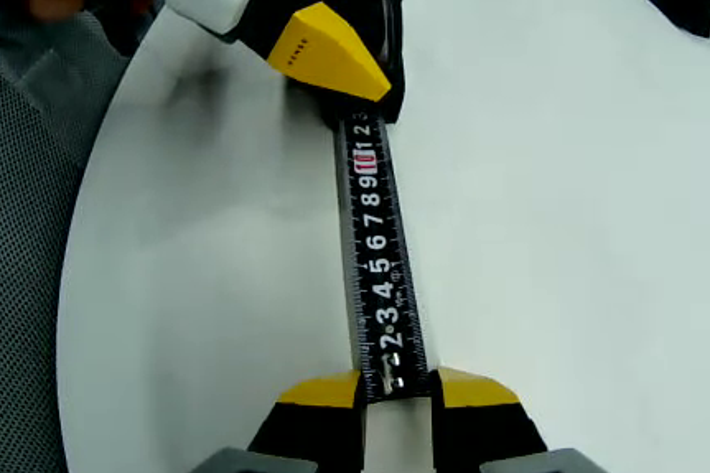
With the gripper opened to 4 centimeters, will the tape measure seen at (383, 305) fit between the fingers? True or false? true
